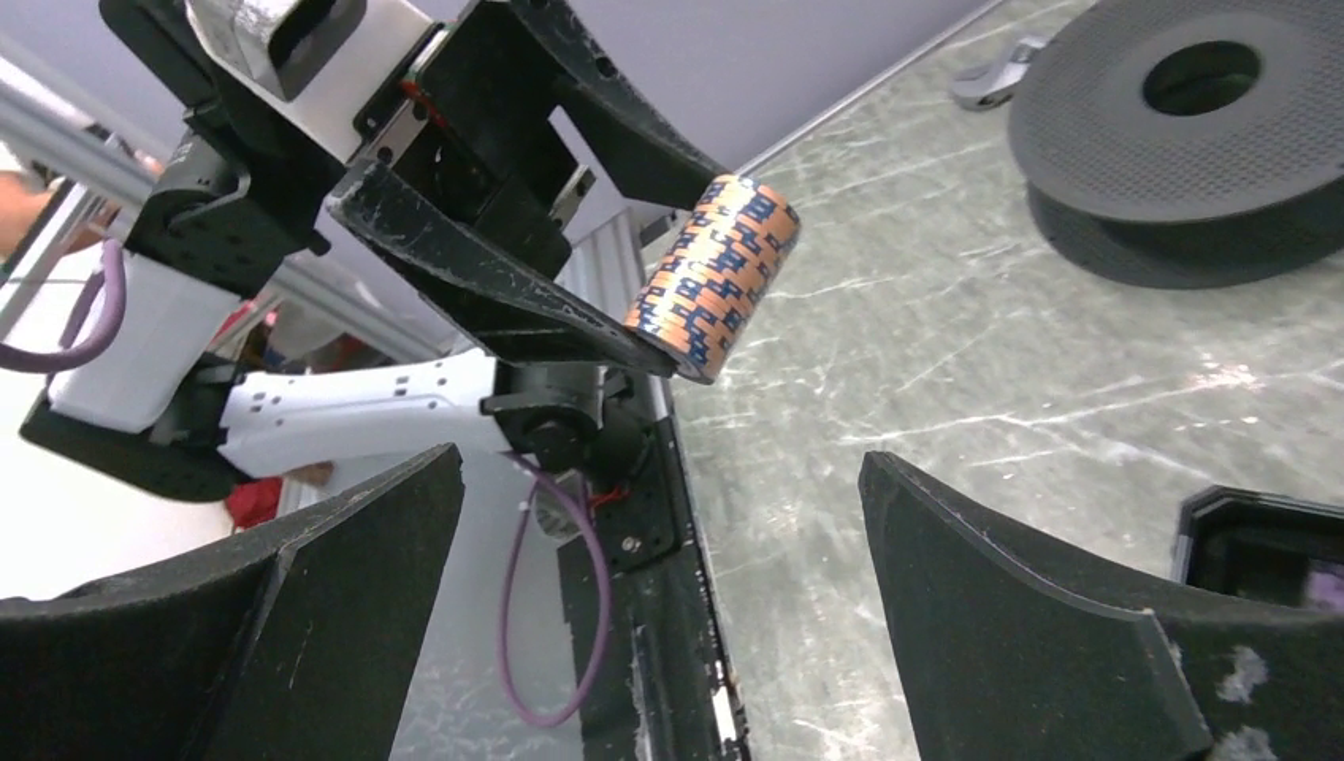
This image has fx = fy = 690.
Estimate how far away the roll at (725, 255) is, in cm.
24.4
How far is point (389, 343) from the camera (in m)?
0.815
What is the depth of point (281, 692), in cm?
8.4
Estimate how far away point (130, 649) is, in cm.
6.2
